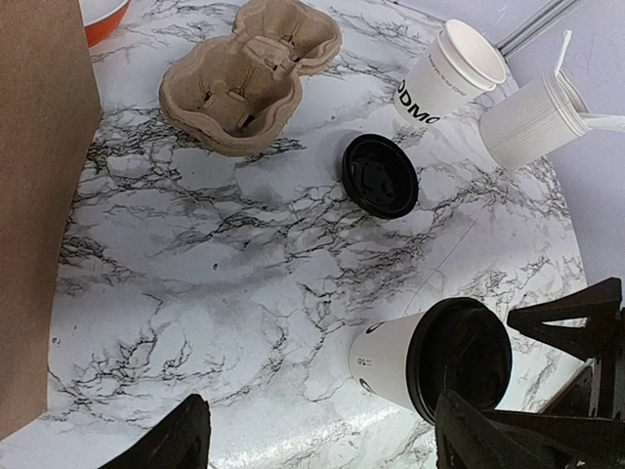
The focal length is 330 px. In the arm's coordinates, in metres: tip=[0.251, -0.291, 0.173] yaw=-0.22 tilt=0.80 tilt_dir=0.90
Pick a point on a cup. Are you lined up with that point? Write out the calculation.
Cup: at (461, 67)
Going straight down, the gripper lands at: (236, 363)
Gap right in the picture ≈ 0.179 m
Gap up in the picture ≈ 0.267 m
Picture right, in the arm's axes = (cos(yaw), sin(yaw)) = (cos(-0.22), sin(-0.22)) = (0.976, -0.218)
Picture up, in the arm's axes = (-sin(yaw), cos(yaw)) = (0.218, 0.976)
Move = gap right × picture right + gap up × picture up = 0.179 × (0.976, -0.218) + 0.267 × (0.218, 0.976) = (0.233, 0.222) m
New position = tip + move = (0.251, -0.291) + (0.233, 0.222) = (0.484, -0.069) m
Distance to move = √(0.233² + 0.222²) = 0.322 m
Lined up (within 0.02 m)? 0.322 ≥ 0.02, so no
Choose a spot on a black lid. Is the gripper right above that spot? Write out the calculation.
Black lid: at (381, 181)
Going straight down, the gripper lands at: (236, 363)
Gap right in the picture ≈ 0.143 m
Gap up in the picture ≈ 0.178 m
Picture right, in the arm's axes = (cos(yaw), sin(yaw)) = (cos(-0.22), sin(-0.22)) = (0.976, -0.218)
Picture up, in the arm's axes = (-sin(yaw), cos(yaw)) = (0.218, 0.976)
Move = gap right × picture right + gap up × picture up = 0.143 × (0.976, -0.218) + 0.178 × (0.218, 0.976) = (0.178, 0.143) m
New position = tip + move = (0.251, -0.291) + (0.178, 0.143) = (0.429, -0.148) m
Distance to move = √(0.178² + 0.143²) = 0.228 m
Lined up (within 0.02 m)? 0.228 ≥ 0.02, so no
